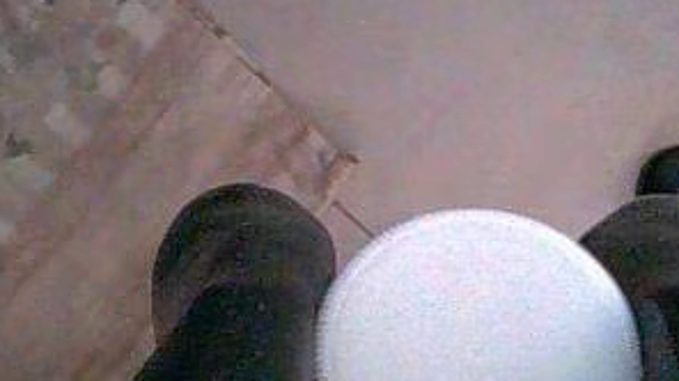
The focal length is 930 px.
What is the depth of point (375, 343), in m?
0.079
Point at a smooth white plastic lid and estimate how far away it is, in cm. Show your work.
Location: (478, 347)
Opposite edges: (320, 375), (638, 375)
Span in the image = 638 - 320 = 318 px
Physical span ≈ 2.7 cm
Depth = focal length × physical span / span in the image = 930 × 2.7 / 318 = 7.9 cm
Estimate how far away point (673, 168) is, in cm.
59.5
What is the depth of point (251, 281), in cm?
8.2
